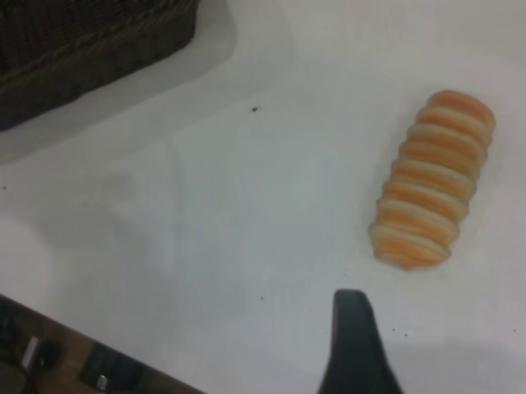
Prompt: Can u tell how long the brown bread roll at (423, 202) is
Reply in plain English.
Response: Estimated 14.6 centimetres.

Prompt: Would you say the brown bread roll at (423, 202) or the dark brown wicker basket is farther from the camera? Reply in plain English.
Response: I think the dark brown wicker basket.

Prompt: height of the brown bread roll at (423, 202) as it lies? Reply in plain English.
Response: It's 4.4 centimetres tall.

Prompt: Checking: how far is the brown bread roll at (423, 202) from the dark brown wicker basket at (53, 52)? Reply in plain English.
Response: Best guess: 33.1 centimetres.

